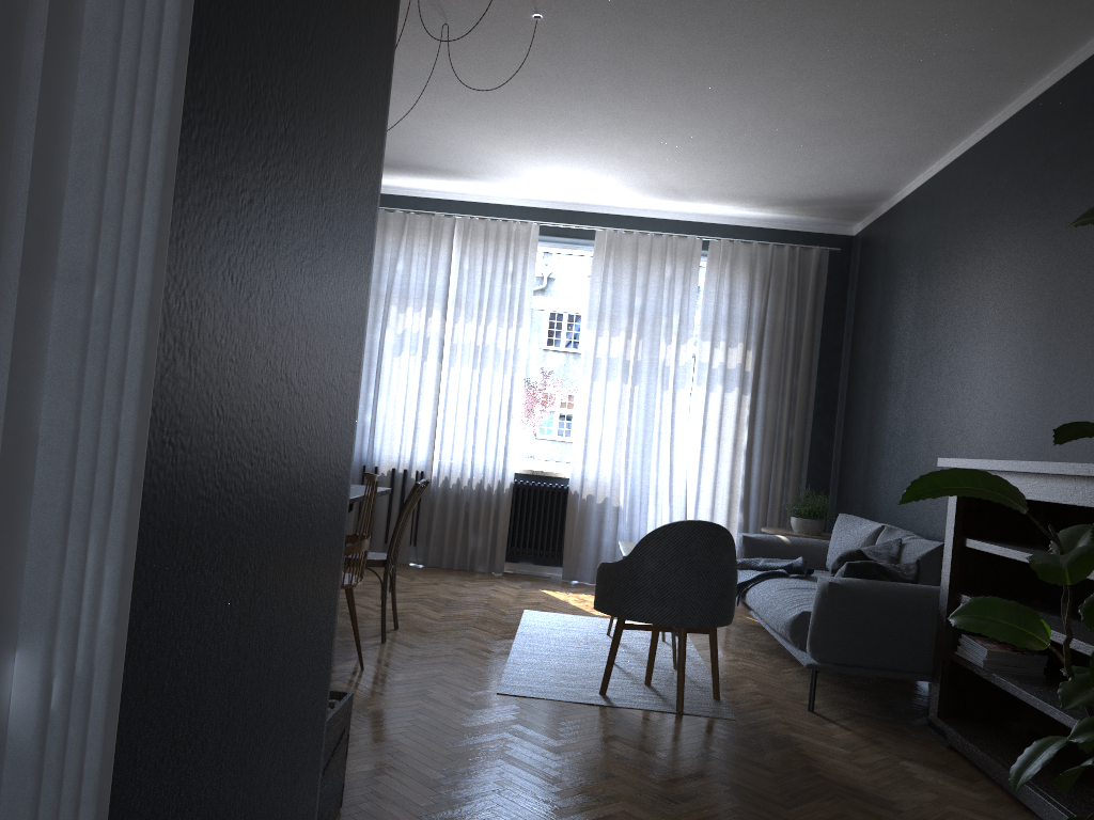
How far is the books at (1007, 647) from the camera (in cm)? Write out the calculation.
Edges: (960, 638), (1045, 658)
Real size ~ 34.3 cm
Size in pixels = sqrt((1045 - 960)**2 + (658 - 638)**2) = 87 px
Focal length ~ 950 px
Depth = focal length * real size / size in pixels = 950 * 34.3 / 87 = 374.5 cm
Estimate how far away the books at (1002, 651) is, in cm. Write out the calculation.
Edges: (958, 643), (1045, 663)
Real size ~ 35.1 cm
Size in pixels = sqrt((1045 - 958)**2 + (663 - 643)**2) = 89 px
Depth = focal length * real size / size in pixels = 950 * 35.1 / 89 = 374.7 cm
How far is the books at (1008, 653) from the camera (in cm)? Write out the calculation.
Edges: (958, 645), (1045, 662)
Real size ~ 34.9 cm
Size in pixels = sqrt((1045 - 958)**2 + (662 - 645)**2) = 89 px
Depth = focal length * real size / size in pixels = 950 * 34.9 / 89 = 372.5 cm
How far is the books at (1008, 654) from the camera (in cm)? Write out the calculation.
Edges: (957, 651), (1046, 661)
Real size ~ 35.1 cm
Size in pixels = sqrt((1046 - 957)**2 + (661 - 651)**2) = 90 px
Depth = focal length * real size / size in pixels = 950 * 35.1 / 90 = 370.5 cm
